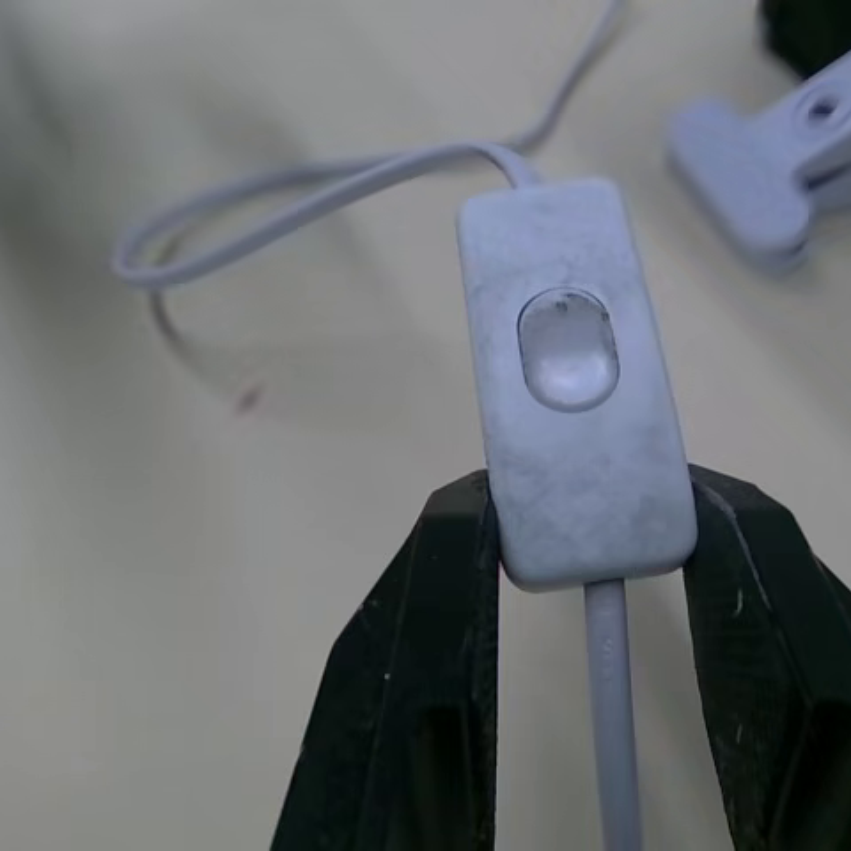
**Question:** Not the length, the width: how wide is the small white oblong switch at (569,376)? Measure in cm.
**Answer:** A gripper closing on the small white oblong switch at (569,376) needs an opening of about 1.2cm.

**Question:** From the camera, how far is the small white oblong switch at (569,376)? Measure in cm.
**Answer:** The range from the camera to the small white oblong switch at (569,376) is 8.8cm.

